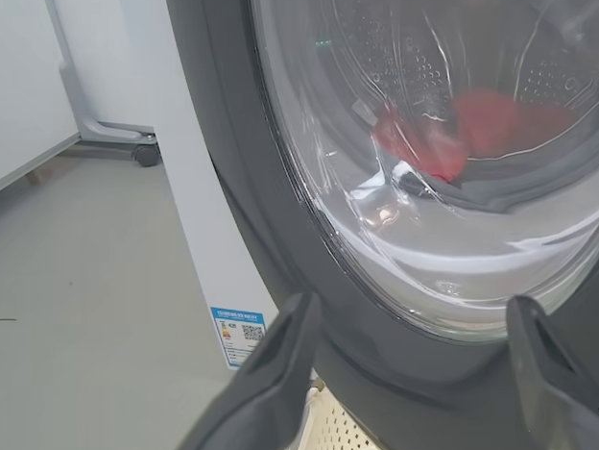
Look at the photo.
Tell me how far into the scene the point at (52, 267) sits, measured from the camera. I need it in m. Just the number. 0.940
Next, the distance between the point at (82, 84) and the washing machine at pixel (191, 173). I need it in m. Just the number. 0.931
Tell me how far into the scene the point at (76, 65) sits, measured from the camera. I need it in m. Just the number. 1.246
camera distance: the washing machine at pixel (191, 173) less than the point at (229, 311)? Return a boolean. True
